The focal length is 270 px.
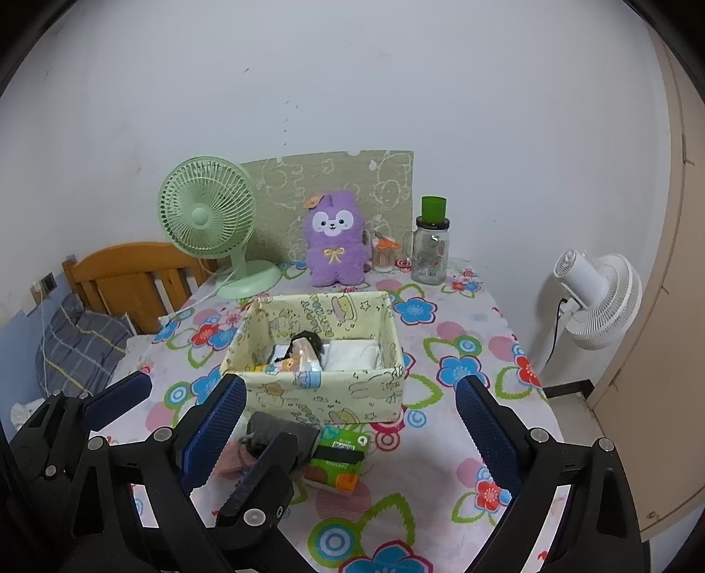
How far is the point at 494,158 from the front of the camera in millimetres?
535

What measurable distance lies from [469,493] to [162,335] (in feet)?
1.972

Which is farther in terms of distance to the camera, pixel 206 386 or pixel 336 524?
pixel 206 386

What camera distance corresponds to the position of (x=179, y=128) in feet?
1.708

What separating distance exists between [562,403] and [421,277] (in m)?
1.152

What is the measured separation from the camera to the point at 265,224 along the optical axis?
67.6 cm

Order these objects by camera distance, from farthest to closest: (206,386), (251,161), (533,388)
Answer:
1. (251,161)
2. (206,386)
3. (533,388)

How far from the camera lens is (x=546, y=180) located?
0.538 meters

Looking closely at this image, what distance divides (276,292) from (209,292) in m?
0.186

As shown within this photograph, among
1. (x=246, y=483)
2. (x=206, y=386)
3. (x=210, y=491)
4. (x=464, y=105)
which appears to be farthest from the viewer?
(x=464, y=105)

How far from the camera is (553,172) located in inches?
20.49

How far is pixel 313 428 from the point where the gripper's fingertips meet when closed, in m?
0.192

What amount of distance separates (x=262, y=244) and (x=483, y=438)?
72.1 cm

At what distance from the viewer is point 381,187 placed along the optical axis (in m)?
0.610

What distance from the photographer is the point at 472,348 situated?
405 millimetres

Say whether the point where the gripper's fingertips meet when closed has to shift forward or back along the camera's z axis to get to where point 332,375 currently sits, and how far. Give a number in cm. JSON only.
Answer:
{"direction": "forward", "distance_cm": 12.6}

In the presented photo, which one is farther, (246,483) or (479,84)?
(479,84)

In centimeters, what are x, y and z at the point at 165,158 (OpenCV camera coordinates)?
(-53.0, -41.0, 56.5)

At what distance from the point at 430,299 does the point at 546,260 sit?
18.34 inches

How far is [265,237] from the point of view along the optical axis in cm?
69.6

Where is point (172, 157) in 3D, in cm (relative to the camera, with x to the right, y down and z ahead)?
(-50.3, -40.9, 56.4)

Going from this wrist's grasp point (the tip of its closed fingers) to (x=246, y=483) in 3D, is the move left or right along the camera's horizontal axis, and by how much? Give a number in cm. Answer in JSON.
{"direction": "left", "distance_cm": 3.6}

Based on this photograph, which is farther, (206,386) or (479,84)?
(479,84)

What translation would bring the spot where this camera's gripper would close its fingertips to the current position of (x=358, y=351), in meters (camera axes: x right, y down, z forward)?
(0.010, 0.032, 0.239)

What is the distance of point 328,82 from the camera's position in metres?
0.472

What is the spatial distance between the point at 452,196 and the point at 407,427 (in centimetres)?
54.4

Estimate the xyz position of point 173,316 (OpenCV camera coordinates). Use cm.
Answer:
(-40.3, 3.3, 52.3)
